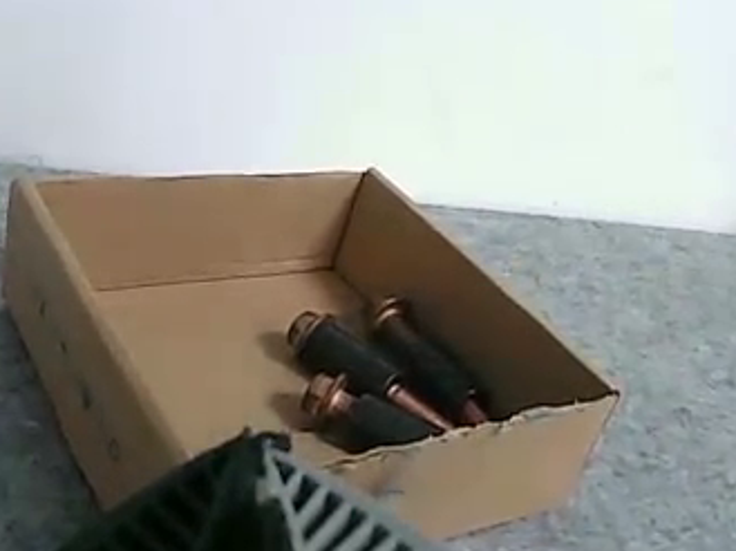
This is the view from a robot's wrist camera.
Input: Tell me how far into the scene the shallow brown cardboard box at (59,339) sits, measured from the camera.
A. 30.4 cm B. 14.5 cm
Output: A. 30.4 cm
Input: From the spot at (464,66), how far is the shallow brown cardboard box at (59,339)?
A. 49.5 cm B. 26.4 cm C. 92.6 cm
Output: B. 26.4 cm
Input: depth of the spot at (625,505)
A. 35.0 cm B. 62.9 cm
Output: A. 35.0 cm
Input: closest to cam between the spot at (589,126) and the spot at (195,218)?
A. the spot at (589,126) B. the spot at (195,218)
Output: B. the spot at (195,218)
